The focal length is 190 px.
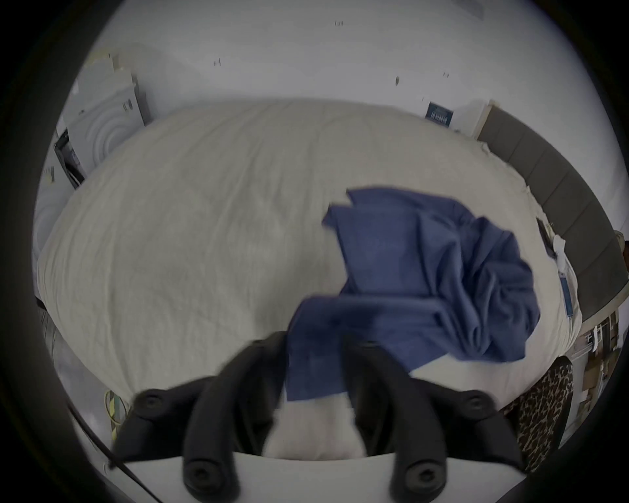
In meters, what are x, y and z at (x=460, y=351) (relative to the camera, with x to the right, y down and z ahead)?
(0.163, 0.111, 0.146)

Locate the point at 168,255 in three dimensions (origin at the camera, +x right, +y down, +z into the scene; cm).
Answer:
(-19.1, 0.5, 19.3)

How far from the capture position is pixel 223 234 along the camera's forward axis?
216 mm

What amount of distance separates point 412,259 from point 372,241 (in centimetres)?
5.6

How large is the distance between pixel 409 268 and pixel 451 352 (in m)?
0.11

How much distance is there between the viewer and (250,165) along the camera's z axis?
11.79 inches

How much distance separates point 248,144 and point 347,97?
802 mm

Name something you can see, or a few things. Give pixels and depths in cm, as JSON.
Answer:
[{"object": "shirt", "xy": [424, 271], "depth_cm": 20.0}]

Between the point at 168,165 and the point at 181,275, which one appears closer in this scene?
the point at 181,275

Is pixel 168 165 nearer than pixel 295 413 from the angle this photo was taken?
No

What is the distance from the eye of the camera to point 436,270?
19.5 cm

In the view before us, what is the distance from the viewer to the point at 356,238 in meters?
0.22

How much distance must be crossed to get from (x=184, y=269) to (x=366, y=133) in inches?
20.13

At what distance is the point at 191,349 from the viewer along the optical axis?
0.461 ft

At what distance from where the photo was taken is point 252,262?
0.653 ft

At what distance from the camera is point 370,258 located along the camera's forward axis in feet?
0.69

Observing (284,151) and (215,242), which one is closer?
(215,242)

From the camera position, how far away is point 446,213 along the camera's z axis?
0.27 metres
